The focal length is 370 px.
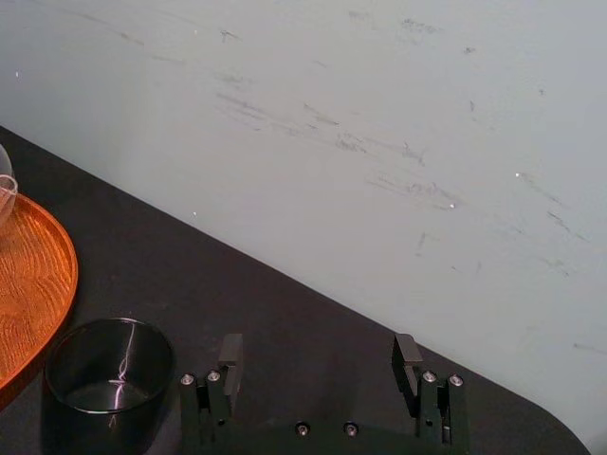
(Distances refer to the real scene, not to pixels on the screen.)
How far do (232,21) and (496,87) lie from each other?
0.26 metres

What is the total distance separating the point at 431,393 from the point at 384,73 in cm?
29.6

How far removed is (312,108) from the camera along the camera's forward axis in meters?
0.38

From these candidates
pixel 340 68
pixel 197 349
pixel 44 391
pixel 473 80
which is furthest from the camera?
pixel 340 68

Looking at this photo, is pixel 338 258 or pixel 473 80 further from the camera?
pixel 338 258

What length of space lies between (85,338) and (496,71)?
379 mm

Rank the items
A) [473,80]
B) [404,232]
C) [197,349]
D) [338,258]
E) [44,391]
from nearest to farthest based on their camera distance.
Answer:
[44,391], [197,349], [473,80], [404,232], [338,258]

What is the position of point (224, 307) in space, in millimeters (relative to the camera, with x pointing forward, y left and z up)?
(352, 77, -70)

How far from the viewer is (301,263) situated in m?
0.44

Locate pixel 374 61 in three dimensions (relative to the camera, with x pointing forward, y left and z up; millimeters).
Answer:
(349, -64, 162)

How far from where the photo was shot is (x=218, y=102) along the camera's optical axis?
1.321 ft

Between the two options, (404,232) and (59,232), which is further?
(404,232)

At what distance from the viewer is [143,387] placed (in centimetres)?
25.0

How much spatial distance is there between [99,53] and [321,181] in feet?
0.97

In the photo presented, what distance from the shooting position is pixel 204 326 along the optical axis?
323 mm

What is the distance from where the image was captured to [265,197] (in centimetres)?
42.3

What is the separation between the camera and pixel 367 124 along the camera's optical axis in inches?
14.54

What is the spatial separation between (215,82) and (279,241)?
18.6cm

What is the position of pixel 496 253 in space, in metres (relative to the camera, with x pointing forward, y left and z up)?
(0.376, -0.193, -0.021)

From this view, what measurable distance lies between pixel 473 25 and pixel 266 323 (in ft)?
1.06

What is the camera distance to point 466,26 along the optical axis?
0.32m

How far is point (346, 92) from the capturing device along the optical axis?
365 millimetres

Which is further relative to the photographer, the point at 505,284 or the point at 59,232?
the point at 505,284
